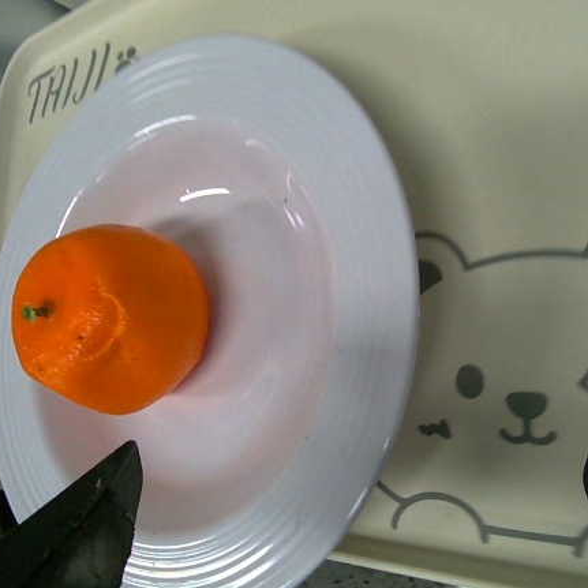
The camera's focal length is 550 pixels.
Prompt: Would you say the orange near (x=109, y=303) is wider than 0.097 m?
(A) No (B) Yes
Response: (A) No

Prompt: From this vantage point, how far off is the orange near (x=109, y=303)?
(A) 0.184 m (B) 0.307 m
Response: (A) 0.184 m

